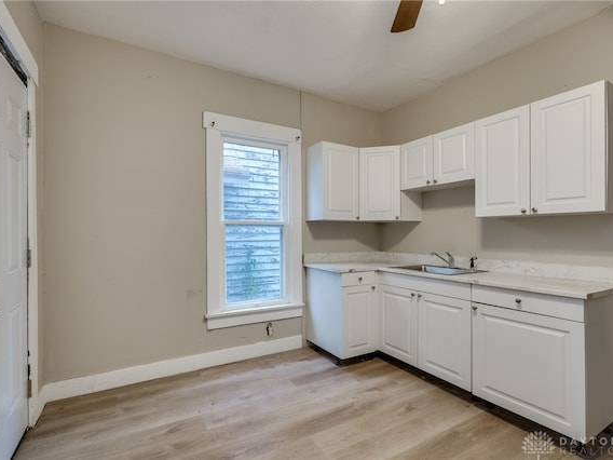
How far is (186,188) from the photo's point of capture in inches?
109

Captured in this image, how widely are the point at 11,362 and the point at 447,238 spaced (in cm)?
348

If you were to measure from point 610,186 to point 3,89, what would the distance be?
3.52 metres

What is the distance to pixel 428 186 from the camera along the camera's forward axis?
306cm

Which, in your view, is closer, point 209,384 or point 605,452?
point 605,452

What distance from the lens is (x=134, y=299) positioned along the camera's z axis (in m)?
2.54

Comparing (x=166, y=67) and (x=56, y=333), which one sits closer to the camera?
(x=56, y=333)

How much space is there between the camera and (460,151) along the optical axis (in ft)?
9.00

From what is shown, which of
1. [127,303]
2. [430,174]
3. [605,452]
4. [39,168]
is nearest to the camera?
[605,452]

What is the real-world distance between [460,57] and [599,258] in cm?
192

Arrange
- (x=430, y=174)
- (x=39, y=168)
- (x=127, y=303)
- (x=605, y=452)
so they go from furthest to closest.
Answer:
(x=430, y=174), (x=127, y=303), (x=39, y=168), (x=605, y=452)

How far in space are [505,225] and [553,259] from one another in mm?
433

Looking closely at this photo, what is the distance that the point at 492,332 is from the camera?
218 cm

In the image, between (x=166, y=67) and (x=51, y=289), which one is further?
(x=166, y=67)

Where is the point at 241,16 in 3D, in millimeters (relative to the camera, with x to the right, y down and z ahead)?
(-474, -1535, 2212)

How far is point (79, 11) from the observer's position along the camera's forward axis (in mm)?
2135

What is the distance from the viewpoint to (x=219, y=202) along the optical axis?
2.93 metres

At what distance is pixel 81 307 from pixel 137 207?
88cm

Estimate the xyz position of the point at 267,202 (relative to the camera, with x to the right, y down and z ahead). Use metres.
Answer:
(-0.42, -0.29, 3.26)

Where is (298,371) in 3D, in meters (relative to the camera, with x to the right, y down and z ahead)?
(-0.08, 1.28, 2.79)

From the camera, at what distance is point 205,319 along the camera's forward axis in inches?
112

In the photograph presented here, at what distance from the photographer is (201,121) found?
9.33 ft

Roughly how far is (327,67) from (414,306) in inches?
91.6
